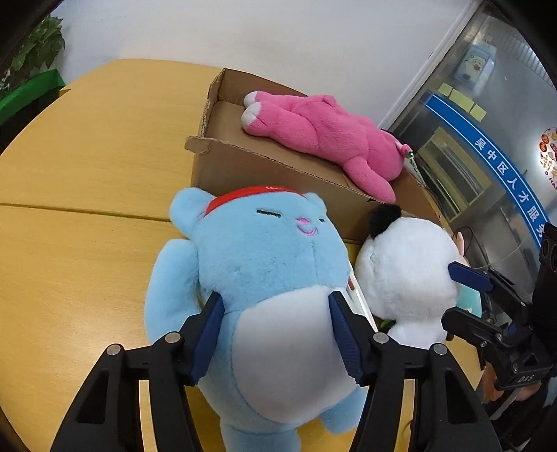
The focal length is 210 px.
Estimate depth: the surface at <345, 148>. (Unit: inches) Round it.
Depth: 14 in.

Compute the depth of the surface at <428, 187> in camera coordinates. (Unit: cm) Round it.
Its depth is about 83 cm.

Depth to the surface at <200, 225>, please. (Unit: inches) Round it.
Close to 5 in.

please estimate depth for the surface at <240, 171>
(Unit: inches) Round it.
Around 6 in.

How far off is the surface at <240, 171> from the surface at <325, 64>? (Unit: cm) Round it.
They're about 88 cm apart.

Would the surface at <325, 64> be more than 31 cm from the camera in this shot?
Yes.

